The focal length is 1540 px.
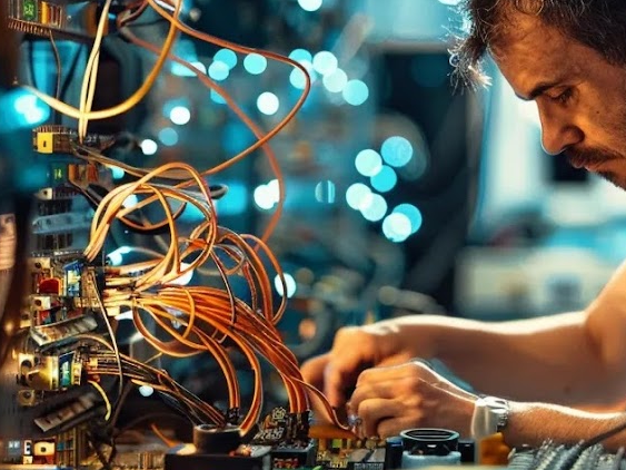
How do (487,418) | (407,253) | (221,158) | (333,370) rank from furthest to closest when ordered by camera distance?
(407,253) → (221,158) → (333,370) → (487,418)

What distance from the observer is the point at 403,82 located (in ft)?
10.2

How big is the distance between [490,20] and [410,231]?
1151 millimetres

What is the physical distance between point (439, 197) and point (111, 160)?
4.19 feet

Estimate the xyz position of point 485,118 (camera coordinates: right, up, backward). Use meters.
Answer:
(0.37, 0.25, -3.28)

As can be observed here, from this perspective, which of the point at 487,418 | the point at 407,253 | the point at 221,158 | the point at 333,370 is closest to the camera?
the point at 487,418

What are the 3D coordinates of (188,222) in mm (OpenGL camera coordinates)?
(-174, 18, -2174)

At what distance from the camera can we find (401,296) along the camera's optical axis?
3.13m

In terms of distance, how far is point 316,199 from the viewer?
313 centimetres

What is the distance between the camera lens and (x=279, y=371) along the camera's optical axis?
7.29ft

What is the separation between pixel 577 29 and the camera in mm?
2011

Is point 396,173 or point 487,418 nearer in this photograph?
point 487,418

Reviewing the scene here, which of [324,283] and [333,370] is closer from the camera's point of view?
[333,370]

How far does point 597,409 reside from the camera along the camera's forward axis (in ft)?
8.47

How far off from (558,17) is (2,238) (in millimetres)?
773

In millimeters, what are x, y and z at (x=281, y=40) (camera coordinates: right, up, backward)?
(-58, 366, -2913)

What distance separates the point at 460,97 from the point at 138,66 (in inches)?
47.5

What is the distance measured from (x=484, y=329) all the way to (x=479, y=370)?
0.07m

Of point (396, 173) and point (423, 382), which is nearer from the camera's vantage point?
point (423, 382)

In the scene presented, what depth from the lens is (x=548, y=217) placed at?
3.20 meters

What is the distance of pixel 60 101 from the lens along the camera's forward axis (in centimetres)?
208

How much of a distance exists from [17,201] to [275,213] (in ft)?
2.19

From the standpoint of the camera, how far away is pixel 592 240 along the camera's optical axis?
10.3 feet
